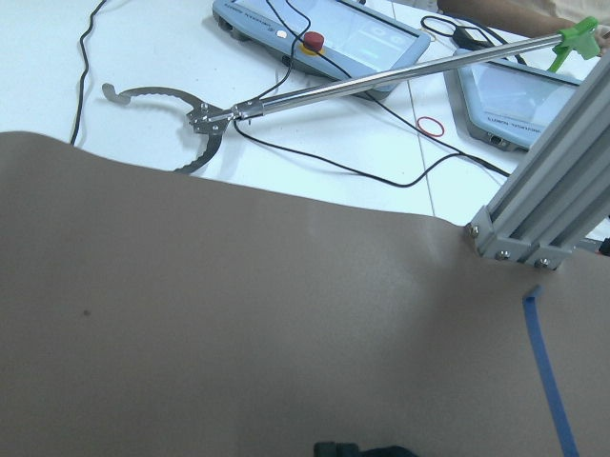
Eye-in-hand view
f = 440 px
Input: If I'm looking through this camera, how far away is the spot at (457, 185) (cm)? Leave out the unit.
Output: 56.0
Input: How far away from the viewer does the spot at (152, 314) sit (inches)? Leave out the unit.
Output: 9.7
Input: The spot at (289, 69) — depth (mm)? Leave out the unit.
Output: 633
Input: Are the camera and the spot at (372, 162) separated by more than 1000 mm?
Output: No
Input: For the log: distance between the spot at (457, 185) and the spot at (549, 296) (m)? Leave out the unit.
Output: 0.262
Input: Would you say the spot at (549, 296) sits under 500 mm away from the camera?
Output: Yes
